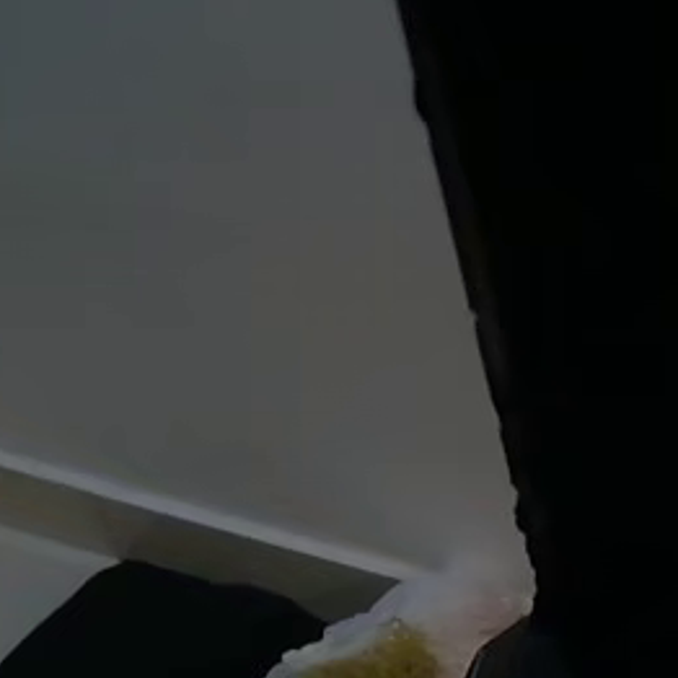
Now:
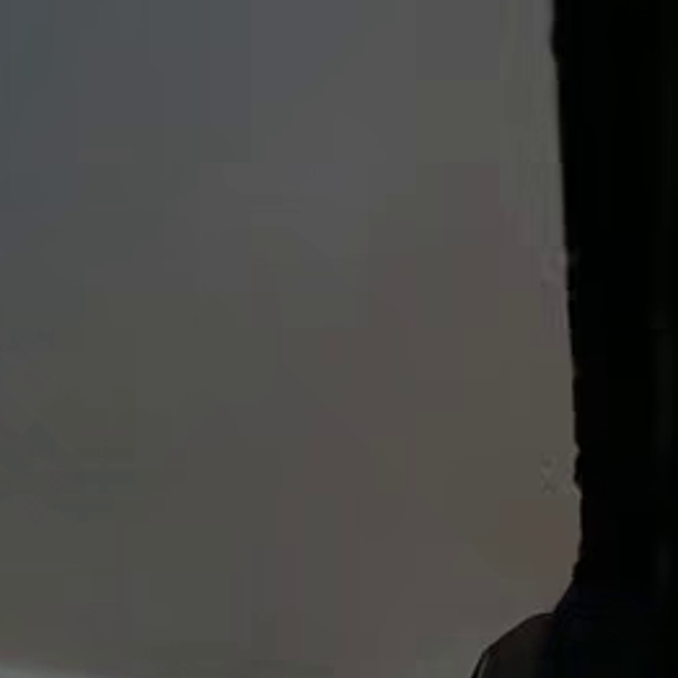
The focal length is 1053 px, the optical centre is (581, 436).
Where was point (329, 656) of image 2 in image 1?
[304, 458]
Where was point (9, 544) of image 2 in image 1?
out of view
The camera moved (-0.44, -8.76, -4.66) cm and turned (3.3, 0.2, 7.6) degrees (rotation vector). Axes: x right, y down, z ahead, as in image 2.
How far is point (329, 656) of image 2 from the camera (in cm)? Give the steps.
Same point in image 1: (304, 458)
Lens distortion: small
With the camera's turn undone = (304, 458) rotated by (-3.3, -0.2, -7.6) degrees = (308, 556)
Disparity in y = 556 - 656 = -100 px
Pixels from centre = 556 - 436 = 120 px
Depth = (focal length * move down - pixels from centre * move ahead) / disparity = (1053 * (-8.76) - 120 * (-4.66)) / (-100) = (-9224.28 - (-559.2)) / (-100) = -8665.08 / (-100) = 86.7 cm
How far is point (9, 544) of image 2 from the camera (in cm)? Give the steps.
Same point in image 1: out of view, so can't triangulate
Depth: about 89.7 cm
